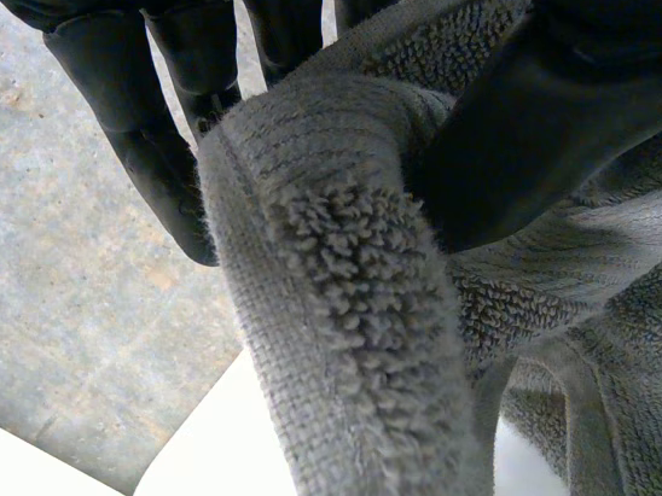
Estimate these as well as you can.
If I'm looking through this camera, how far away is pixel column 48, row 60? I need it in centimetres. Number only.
57.4
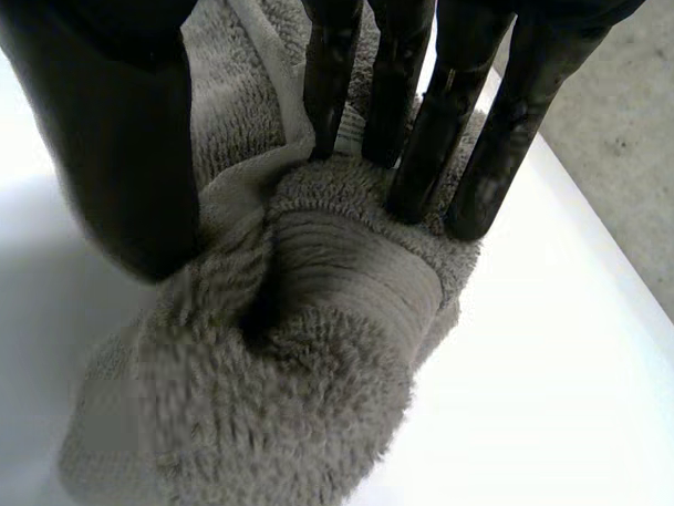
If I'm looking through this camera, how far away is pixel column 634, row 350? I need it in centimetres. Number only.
51.1
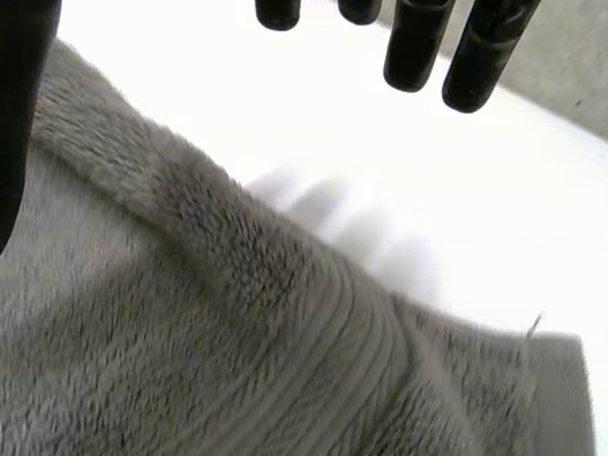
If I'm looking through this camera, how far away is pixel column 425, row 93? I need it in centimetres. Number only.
47.8
